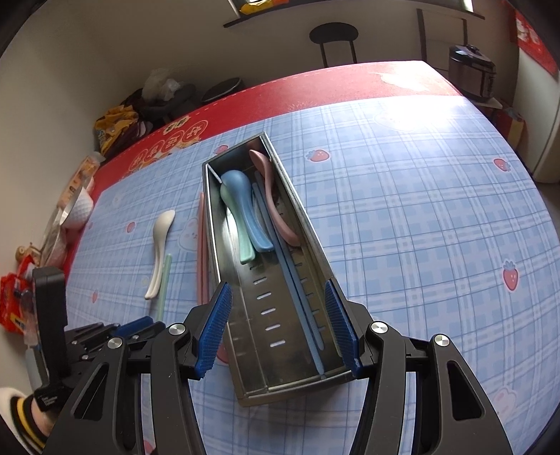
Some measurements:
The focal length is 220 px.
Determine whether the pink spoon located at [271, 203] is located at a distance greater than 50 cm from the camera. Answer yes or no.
no
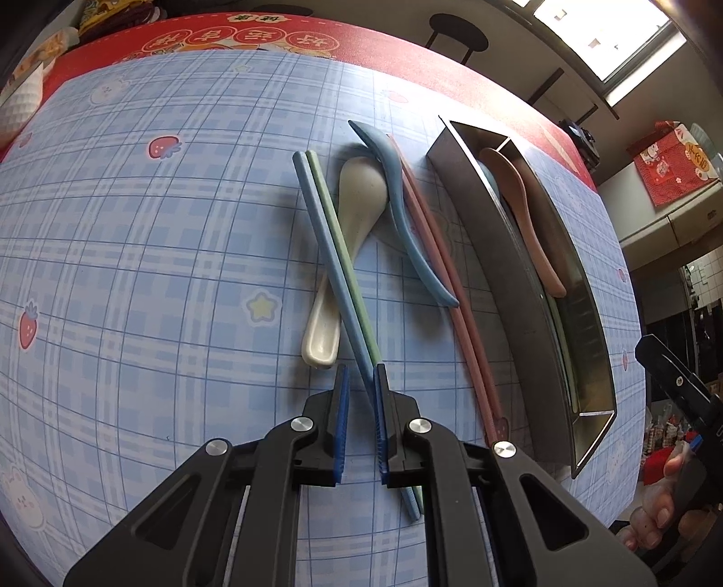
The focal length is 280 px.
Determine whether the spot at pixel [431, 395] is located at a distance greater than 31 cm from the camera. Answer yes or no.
no
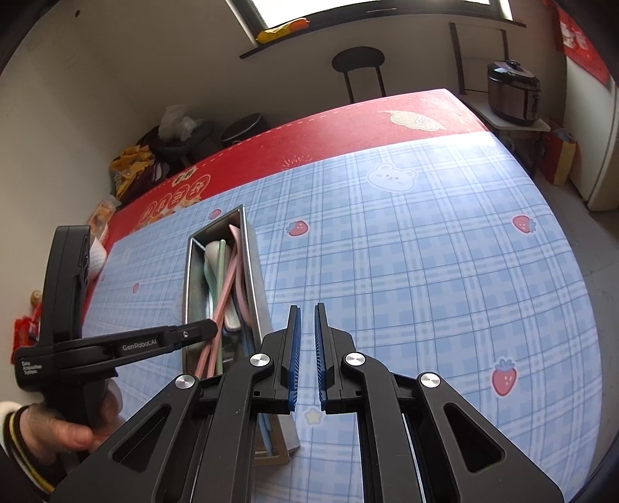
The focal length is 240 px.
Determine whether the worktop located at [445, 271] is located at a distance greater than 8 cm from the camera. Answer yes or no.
yes
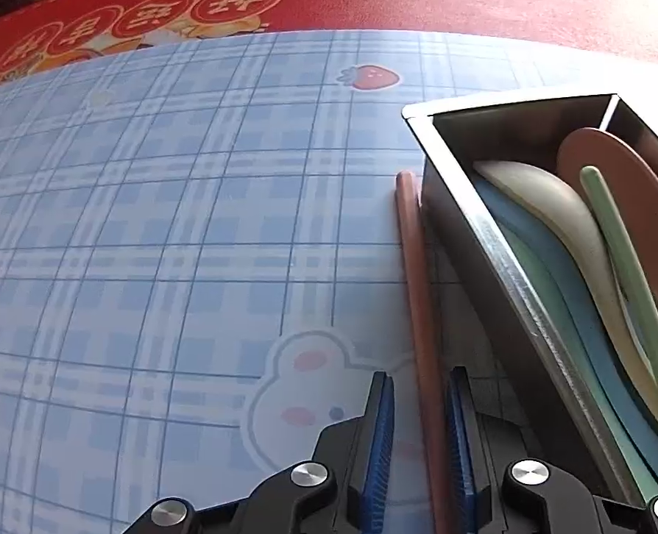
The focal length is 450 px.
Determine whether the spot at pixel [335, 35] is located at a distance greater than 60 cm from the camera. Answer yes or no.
no
